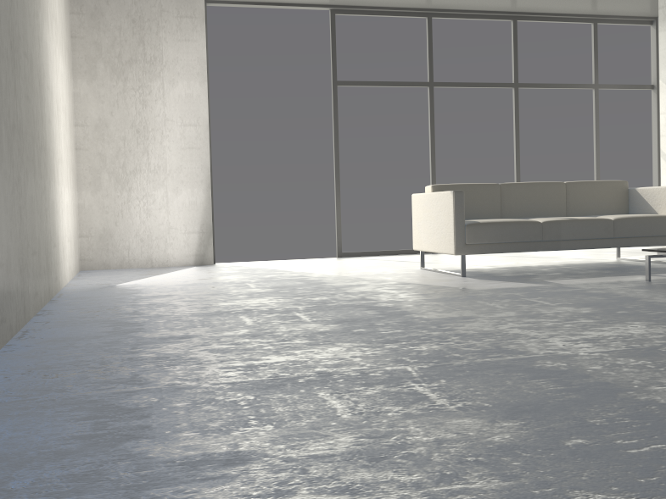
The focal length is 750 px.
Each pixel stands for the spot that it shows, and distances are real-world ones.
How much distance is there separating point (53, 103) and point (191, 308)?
203 centimetres

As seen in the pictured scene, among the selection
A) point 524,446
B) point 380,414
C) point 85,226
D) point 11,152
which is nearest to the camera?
point 524,446

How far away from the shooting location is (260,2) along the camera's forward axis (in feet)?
23.5

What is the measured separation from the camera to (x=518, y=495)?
1271 mm

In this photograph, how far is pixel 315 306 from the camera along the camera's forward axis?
3.81 m

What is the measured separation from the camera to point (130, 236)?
22.5 ft

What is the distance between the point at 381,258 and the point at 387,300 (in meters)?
3.27

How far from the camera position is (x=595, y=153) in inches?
324

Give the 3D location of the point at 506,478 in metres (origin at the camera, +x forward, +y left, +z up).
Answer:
(1.35, -0.31, -0.41)

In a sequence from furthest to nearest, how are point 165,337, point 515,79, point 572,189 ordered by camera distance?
point 515,79
point 572,189
point 165,337

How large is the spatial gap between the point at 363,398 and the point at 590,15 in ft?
24.0

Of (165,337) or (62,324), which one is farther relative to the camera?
(62,324)

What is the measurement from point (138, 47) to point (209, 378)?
5.28 m

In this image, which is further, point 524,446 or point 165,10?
point 165,10

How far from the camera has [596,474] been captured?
136cm

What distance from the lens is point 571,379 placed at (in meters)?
2.08

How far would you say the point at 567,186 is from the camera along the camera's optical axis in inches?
235

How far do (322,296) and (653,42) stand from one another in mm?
6018

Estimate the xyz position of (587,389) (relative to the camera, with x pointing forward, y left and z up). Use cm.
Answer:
(197, -66, -36)

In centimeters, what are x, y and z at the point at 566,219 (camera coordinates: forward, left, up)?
(533, -165, 22)

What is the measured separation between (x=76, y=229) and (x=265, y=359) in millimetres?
4581

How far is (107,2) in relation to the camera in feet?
22.0

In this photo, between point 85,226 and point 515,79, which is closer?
point 85,226
